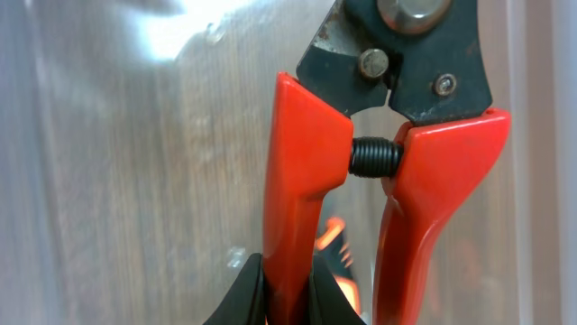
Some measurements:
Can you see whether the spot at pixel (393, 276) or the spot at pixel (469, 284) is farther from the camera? The spot at pixel (469, 284).
